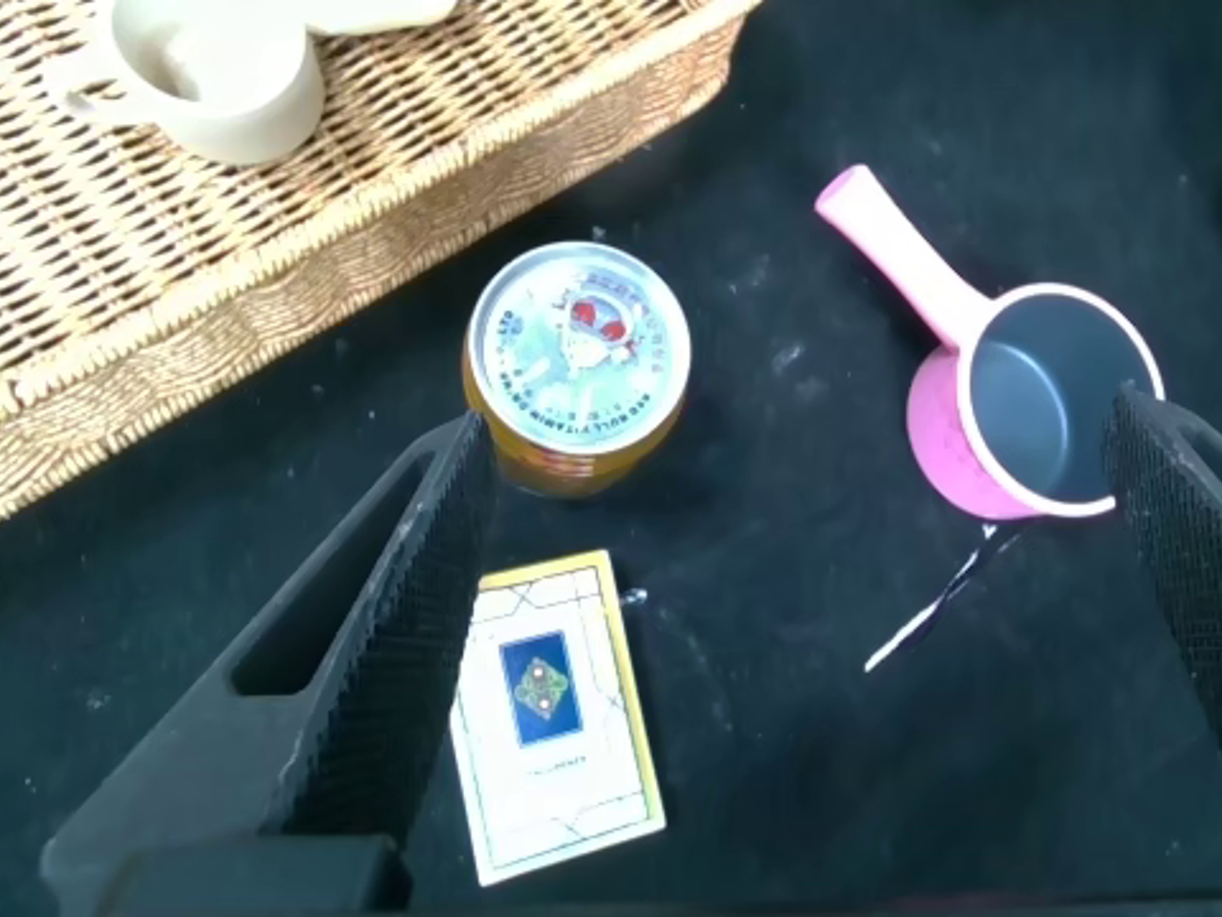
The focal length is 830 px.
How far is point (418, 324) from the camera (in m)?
0.297
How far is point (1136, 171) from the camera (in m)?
0.392
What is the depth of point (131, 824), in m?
0.061
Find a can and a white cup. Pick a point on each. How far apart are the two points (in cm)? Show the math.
Can: at (576, 360), depth ≈ 22.4 cm
White cup: at (207, 59), depth ≈ 26.8 cm
Gap in the image plane ≈ 16.7 cm
Depth gap = 26.8 - 22.4 = 4.4 cm
Distance = sqrt(gap in the image plane^2 + depth gap^2) = sqrt(16.7^2 + 4.4^2) = 17.3 cm
